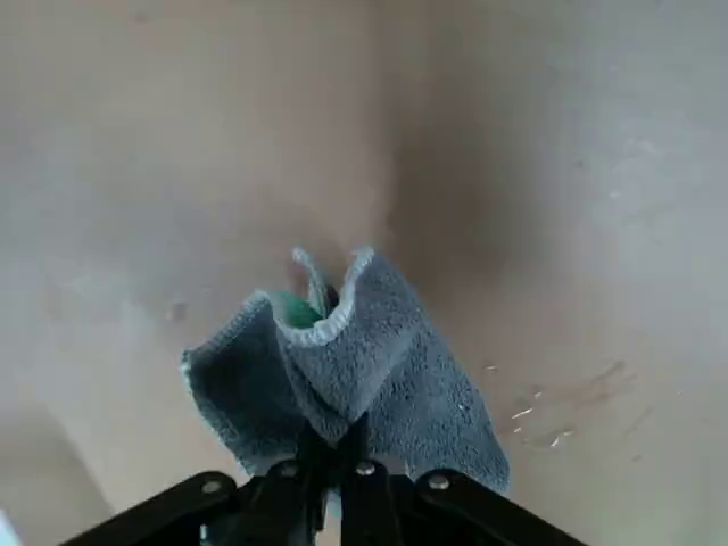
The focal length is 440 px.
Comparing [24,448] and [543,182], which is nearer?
[543,182]

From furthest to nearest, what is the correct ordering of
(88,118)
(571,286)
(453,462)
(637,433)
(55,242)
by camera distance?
(637,433)
(571,286)
(55,242)
(88,118)
(453,462)

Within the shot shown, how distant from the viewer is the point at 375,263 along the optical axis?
175mm

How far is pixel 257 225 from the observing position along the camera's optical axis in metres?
0.256

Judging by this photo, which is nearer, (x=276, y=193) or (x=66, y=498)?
(x=276, y=193)

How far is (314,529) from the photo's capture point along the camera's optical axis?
0.370 ft

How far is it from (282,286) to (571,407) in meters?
0.236

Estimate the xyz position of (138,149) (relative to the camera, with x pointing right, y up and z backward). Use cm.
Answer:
(-12.2, 6.7, -23.4)

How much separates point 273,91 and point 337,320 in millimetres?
139

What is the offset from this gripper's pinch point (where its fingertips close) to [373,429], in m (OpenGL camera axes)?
(0.012, -0.004, -0.011)

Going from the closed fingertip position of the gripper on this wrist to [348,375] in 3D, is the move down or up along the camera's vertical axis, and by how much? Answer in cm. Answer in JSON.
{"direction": "up", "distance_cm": 1.8}

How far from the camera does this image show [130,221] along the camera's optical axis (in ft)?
0.813

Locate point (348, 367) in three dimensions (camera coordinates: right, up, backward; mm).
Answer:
(-6, -33, -158)

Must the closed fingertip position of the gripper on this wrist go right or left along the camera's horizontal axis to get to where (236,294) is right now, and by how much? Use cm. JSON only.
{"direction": "left", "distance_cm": 7.1}

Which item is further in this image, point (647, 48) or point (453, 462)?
point (647, 48)

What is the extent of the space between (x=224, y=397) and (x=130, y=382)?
0.157 m

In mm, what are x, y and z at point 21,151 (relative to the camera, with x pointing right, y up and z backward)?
(-180, 64, -229)

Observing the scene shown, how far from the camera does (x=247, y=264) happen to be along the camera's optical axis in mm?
264

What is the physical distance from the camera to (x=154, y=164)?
238 mm

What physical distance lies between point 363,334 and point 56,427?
0.259 m

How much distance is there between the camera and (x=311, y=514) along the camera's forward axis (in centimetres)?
10.9

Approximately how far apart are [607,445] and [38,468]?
42.6cm

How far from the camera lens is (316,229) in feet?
0.855

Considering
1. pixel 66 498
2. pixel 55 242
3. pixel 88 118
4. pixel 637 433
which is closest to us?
pixel 88 118

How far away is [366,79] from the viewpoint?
23.2 cm

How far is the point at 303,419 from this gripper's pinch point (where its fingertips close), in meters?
0.021

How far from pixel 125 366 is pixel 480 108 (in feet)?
0.882
